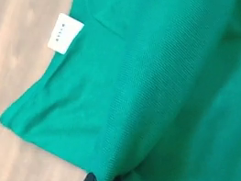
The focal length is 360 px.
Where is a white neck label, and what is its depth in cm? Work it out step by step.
Position in the image: (64, 34)
Opposite edges: (55, 51), (72, 17)
Apparent size = √((72 - 55)² + (51 - 17)²) = 38 px
Real size ≈ 3.4 cm
Distance from the camera = focal length × real size / apparent size = 360 × 3.4 / 38 = 32.2 cm
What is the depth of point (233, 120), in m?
0.216
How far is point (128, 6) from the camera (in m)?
0.291
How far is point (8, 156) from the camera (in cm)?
34.5
